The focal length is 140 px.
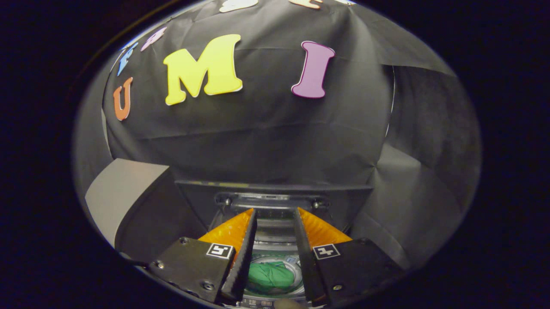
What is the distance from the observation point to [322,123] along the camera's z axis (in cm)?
57.3

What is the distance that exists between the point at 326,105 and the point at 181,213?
68.3 centimetres

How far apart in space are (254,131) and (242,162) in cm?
20.2

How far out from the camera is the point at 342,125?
54.3 cm

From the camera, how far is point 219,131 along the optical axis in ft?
1.798

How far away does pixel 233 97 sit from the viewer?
0.461m

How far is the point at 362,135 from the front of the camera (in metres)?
0.518

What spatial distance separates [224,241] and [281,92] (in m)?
0.533

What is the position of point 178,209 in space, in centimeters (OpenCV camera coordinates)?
(-27.1, 16.3, 26.9)

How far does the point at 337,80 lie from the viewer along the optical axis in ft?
1.456

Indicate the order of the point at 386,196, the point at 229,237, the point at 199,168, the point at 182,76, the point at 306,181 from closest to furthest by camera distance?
the point at 229,237, the point at 182,76, the point at 386,196, the point at 199,168, the point at 306,181

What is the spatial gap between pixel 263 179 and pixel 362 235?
71.1cm

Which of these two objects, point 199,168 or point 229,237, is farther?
point 199,168

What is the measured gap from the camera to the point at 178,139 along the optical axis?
1.776 ft

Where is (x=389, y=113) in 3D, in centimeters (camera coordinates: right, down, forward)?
(48.1, -21.2, 42.5)

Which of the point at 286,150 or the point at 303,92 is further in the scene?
the point at 286,150

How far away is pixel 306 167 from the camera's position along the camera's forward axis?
72.5 cm

